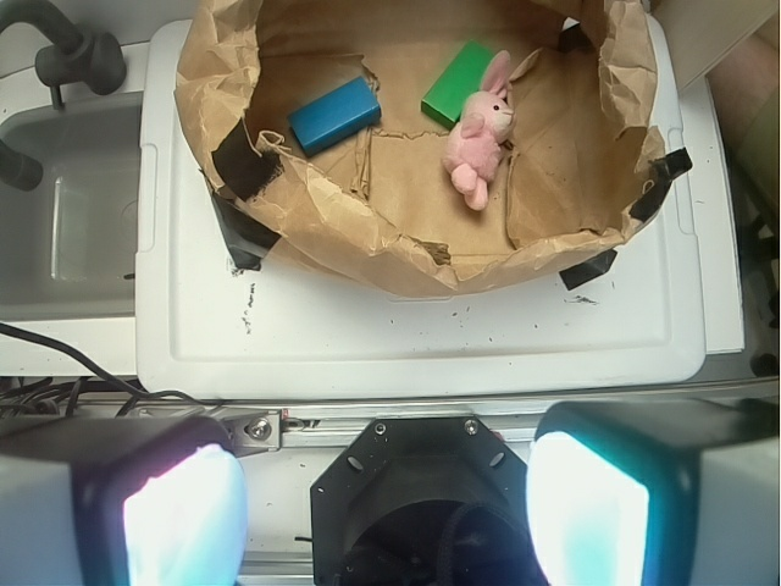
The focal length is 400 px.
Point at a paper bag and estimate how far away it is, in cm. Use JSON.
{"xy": [370, 210], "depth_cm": 16.6}
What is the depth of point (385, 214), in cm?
28.6
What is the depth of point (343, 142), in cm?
28.8
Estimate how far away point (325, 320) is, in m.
0.28
